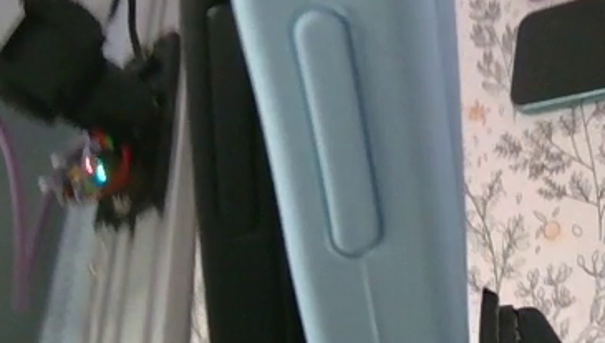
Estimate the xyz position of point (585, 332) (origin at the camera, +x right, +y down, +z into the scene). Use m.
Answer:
(0.126, 0.073, 0.307)

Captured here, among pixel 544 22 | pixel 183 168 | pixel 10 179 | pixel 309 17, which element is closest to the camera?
pixel 309 17

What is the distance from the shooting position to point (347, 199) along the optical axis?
0.05 metres

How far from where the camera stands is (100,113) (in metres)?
0.60

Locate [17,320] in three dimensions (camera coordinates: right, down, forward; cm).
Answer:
(-21.9, 11.6, 63.3)

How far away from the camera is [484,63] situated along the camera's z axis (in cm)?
42.3

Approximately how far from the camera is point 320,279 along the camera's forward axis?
0.171 ft

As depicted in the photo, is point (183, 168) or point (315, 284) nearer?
point (315, 284)

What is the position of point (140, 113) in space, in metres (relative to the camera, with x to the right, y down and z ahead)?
(-0.128, -0.049, 0.618)

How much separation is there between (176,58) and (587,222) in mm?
434

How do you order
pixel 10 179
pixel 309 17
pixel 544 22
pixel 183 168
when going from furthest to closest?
pixel 10 179 → pixel 183 168 → pixel 544 22 → pixel 309 17

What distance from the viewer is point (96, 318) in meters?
0.56

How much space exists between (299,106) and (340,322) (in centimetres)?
1.7

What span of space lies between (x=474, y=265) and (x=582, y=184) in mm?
69

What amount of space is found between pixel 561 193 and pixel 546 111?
52mm

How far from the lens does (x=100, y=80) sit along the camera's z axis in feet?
1.95

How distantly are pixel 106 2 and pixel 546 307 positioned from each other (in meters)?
0.67

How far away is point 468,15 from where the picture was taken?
0.45 meters

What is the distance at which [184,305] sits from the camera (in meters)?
0.51

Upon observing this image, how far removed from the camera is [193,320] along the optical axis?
493 millimetres

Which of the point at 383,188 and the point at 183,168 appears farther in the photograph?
the point at 183,168
